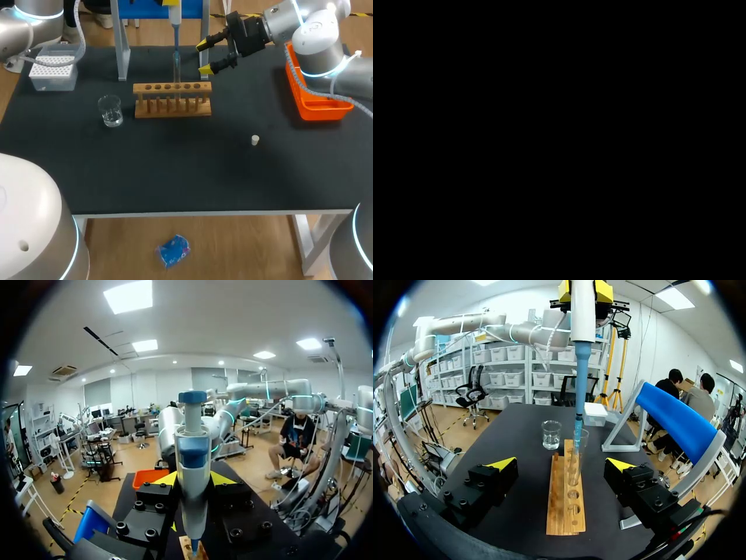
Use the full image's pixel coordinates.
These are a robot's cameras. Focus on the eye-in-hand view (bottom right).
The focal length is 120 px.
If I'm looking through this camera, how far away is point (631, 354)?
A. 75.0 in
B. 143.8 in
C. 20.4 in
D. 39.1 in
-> A
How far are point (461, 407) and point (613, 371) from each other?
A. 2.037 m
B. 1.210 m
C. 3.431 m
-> C
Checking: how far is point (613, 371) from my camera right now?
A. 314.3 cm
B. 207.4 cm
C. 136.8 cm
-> B
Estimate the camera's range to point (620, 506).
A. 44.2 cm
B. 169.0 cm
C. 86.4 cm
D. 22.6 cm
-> D
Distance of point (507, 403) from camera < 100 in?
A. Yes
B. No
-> A
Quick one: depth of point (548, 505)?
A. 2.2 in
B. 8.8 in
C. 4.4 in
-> B
